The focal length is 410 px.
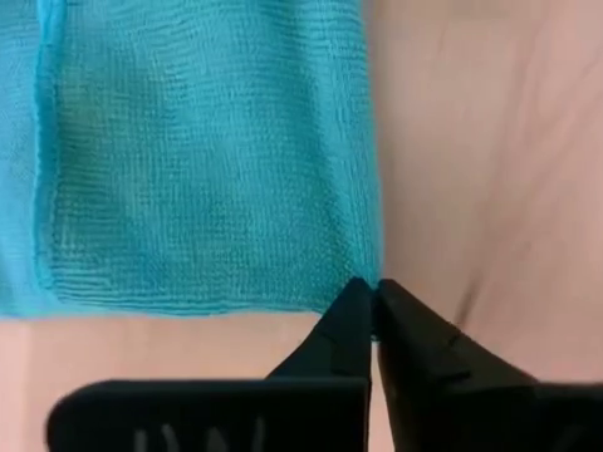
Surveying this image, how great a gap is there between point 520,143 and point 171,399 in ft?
0.355

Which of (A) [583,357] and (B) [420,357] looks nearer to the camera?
(B) [420,357]

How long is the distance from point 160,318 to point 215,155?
5.9cm

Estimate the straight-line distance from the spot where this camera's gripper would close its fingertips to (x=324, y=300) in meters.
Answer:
0.015

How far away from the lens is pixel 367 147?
0.108 metres

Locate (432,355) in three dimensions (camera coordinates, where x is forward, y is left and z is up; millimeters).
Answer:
(63, -21, -21)

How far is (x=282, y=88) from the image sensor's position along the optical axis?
0.375ft

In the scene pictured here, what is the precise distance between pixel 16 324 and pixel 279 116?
124 millimetres

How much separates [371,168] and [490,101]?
0.038 metres

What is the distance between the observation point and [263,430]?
35 millimetres

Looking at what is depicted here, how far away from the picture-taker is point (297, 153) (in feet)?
0.379

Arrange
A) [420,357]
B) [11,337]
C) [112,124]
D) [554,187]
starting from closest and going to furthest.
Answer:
[420,357], [554,187], [112,124], [11,337]

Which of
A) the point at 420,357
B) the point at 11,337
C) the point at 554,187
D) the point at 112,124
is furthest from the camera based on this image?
the point at 11,337

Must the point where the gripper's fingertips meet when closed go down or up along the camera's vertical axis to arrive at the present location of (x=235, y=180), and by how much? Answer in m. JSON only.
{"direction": "up", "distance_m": 0.033}

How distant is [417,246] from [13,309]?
0.141 m

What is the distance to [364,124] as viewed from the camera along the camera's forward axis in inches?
4.23

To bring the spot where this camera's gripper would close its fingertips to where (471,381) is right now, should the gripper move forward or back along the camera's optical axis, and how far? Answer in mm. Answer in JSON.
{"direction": "back", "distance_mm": 54}

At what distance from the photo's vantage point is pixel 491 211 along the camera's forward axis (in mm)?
111

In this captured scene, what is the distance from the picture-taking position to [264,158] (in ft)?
0.386

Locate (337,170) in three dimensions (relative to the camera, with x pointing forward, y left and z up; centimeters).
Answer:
(11.2, -1.0, 1.5)

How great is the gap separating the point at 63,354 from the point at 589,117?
0.186 metres

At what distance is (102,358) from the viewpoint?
0.148 m

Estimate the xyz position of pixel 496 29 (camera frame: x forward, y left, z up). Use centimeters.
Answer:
(10.4, -5.2, 5.3)

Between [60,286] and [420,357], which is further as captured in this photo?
[60,286]

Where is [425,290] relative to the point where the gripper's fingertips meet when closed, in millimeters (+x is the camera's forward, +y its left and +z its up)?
(11, -18, 1)

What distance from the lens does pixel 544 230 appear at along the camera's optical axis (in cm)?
10.9
